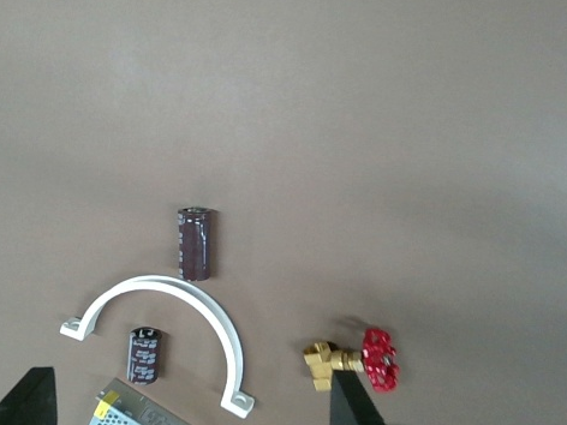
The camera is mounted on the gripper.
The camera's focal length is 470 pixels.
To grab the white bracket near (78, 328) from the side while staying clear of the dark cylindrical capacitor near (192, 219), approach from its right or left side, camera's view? Left.
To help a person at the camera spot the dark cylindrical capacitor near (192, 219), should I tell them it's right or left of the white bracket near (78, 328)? Right.
